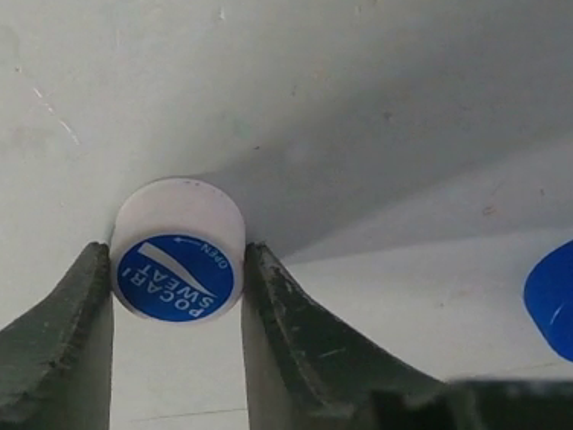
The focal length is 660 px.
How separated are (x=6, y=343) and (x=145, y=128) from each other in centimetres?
5.8

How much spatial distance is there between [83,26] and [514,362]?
0.442ft

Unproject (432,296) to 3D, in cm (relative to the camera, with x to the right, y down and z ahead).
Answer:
(3.4, 1.9, 16.4)

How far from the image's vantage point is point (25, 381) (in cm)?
7.2

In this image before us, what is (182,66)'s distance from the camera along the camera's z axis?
12.3 centimetres

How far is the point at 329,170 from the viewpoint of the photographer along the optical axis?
14.0 cm

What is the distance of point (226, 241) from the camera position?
13.2 cm

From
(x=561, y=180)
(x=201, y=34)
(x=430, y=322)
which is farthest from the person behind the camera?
(x=430, y=322)

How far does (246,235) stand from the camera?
0.15 meters

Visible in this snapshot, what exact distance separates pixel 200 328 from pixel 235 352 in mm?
13

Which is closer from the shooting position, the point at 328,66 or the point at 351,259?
the point at 328,66

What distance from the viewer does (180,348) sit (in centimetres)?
17.0

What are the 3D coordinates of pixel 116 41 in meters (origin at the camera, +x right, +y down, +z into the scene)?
(-0.032, -0.032, 0.119)

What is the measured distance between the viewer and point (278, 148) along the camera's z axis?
0.14m

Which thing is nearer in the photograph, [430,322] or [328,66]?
[328,66]

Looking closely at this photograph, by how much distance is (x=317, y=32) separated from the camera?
0.12 metres

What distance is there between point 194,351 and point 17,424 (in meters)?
0.12

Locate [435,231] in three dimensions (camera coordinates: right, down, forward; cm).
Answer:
(3.2, 0.3, 15.2)

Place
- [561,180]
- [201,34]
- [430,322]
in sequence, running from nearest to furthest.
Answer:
[201,34], [561,180], [430,322]

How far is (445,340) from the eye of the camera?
174 mm

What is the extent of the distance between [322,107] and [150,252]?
44 millimetres

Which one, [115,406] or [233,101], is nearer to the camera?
[233,101]

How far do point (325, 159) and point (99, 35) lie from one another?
0.05 meters
